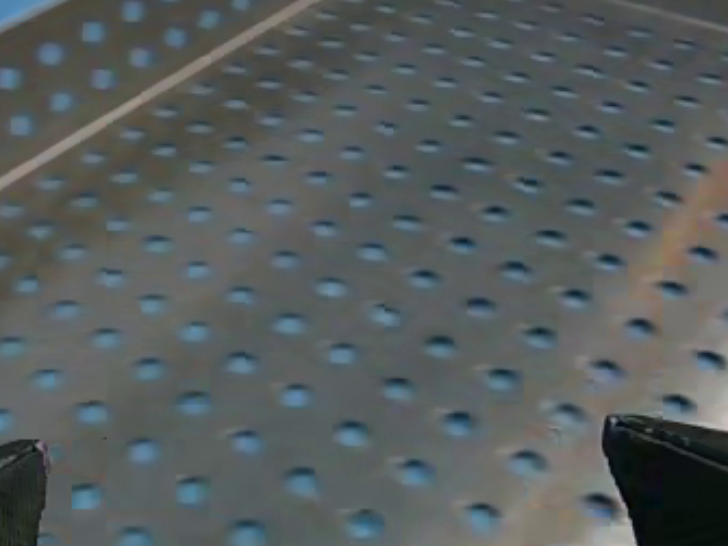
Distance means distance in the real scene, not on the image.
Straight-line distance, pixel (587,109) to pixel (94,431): 7.0in.
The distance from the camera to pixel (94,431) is 7.2in.
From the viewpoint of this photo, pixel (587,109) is 10.7in away.
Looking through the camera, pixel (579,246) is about 9.0in away.
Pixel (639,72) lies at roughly 11.4in from the camera.
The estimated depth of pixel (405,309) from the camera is 8.4in.
